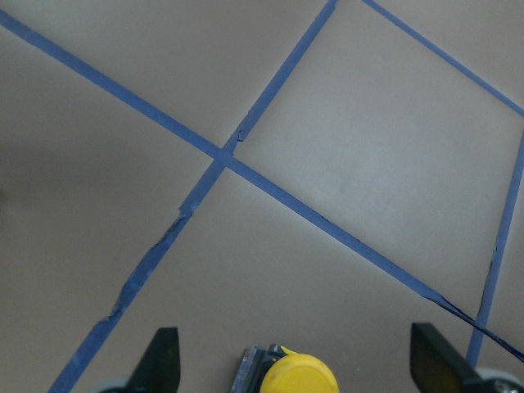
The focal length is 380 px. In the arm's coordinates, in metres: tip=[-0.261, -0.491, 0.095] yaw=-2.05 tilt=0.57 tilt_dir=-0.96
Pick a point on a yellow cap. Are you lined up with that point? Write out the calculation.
Yellow cap: pixel (299, 372)
Where the gripper would land: (241, 343)
Offset right in the image: about 0.022 m
Offset up in the image: about -0.018 m
Image right, in the arm's axes = (cos(yaw), sin(yaw)) = (cos(-2.05), sin(-2.05)) = (-0.461, -0.887)
Image up, in the arm's axes = (-sin(yaw), cos(yaw)) = (0.887, -0.461)
Move = offset right * image right + offset up * image up = 0.022 * (-0.461, -0.887) + (-0.018) * (0.887, -0.461) = (-0.026, -0.011) m
Goal = tip + move = (-0.261, -0.491) + (-0.026, -0.011) = (-0.287, -0.502) m
Length of the move = sqrt((-0.026)^2 + (-0.011)^2) = 0.028 m
Lined up (within 0.02 m)? 0.028 >= 0.02, so no
